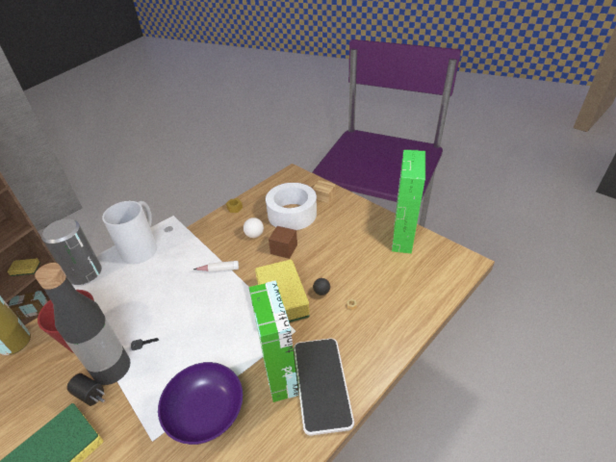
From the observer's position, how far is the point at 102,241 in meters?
2.105

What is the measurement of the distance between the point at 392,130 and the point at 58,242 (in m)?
2.423

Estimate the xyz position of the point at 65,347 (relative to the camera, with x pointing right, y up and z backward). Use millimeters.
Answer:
(-403, -194, -682)

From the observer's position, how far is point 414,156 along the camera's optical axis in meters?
0.773

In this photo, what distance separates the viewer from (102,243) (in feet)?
6.853

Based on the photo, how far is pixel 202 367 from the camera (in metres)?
0.638

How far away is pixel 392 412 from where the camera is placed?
55.42 inches

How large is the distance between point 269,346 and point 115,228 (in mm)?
432

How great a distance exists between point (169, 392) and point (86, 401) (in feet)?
0.406

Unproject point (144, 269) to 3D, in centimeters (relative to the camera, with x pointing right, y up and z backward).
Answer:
(-32.9, -7.8, -83.2)

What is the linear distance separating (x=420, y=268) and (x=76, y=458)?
2.074 ft

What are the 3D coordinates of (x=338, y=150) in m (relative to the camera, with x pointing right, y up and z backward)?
(0.129, 0.343, -1.785)

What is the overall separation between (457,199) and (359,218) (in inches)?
58.42

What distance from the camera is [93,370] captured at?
618 millimetres

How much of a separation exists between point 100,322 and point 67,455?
0.175m

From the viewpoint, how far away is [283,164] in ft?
8.431

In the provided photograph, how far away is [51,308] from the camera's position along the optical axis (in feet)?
2.230

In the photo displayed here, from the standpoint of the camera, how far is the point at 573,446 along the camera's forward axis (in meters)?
1.315
